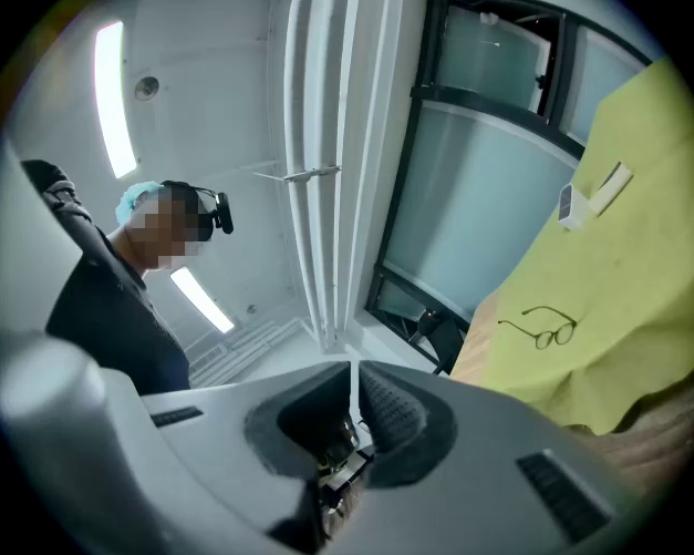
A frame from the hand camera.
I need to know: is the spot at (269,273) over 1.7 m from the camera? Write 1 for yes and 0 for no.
1
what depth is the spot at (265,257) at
2.36 m.
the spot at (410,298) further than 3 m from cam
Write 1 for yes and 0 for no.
0
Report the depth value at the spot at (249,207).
1.80 m.
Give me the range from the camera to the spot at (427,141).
0.92 m.
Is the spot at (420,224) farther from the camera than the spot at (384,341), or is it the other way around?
The spot at (384,341).
